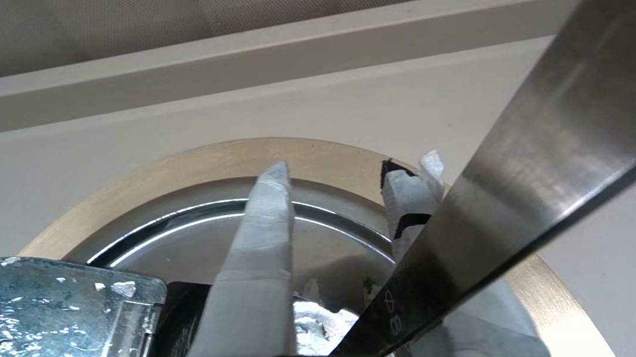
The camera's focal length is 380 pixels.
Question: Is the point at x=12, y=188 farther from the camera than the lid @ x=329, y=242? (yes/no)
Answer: Yes.

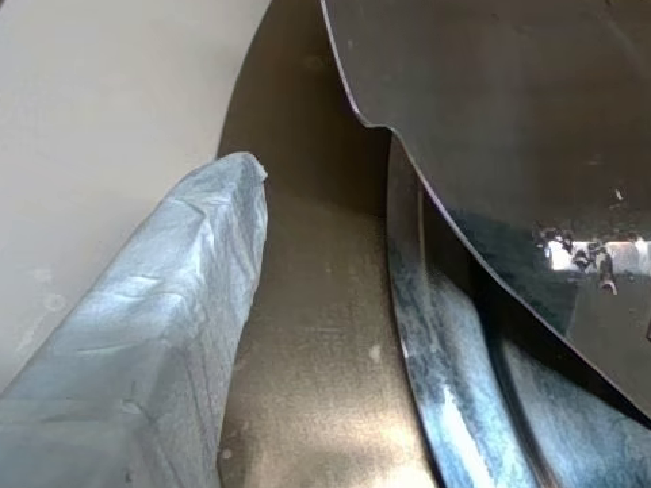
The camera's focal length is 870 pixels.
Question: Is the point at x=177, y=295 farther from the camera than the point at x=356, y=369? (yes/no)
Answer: No.

